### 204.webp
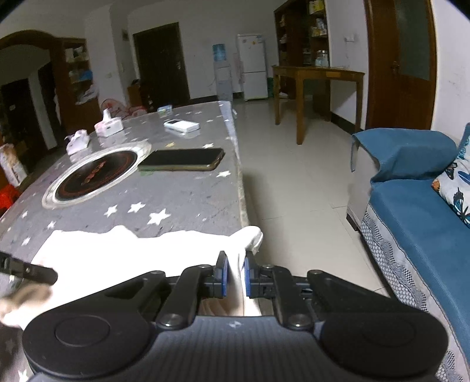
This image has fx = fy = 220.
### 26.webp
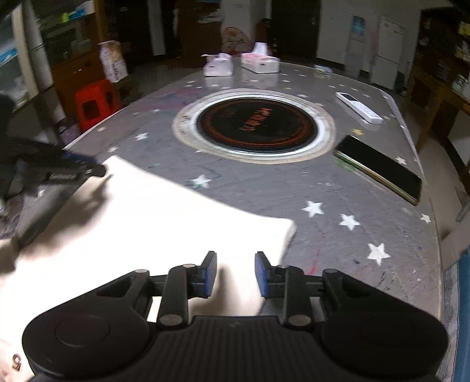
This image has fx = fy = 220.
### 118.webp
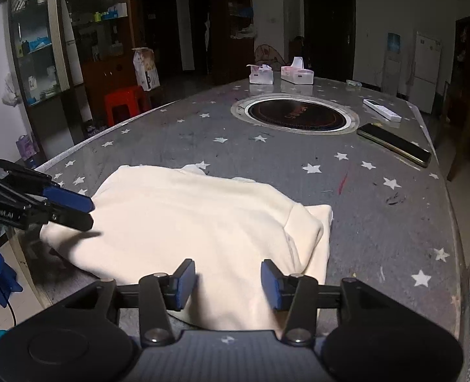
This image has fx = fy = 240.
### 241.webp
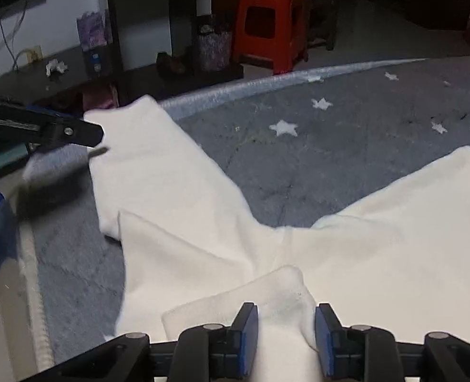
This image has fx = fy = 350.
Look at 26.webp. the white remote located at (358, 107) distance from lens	43 centimeters
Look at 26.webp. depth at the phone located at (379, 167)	28 centimeters
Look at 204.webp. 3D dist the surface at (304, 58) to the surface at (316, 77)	235 centimeters
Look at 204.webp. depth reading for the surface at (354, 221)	105 centimeters
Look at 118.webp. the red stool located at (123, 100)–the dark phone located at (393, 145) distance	202 centimeters
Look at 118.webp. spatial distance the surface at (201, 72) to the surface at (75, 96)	335 centimeters
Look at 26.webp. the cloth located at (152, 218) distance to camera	23 centimeters
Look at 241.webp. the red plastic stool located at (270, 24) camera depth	178 centimeters
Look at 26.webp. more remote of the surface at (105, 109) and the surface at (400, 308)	The surface at (105, 109)
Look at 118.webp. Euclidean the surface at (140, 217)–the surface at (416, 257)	29 centimeters
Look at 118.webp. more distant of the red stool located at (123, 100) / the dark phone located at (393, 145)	The red stool
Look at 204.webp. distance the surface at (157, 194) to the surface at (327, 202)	122 centimeters
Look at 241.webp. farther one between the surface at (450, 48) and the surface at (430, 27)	The surface at (430, 27)
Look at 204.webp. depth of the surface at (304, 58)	331 centimeters
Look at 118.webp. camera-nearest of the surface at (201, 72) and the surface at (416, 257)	The surface at (416, 257)
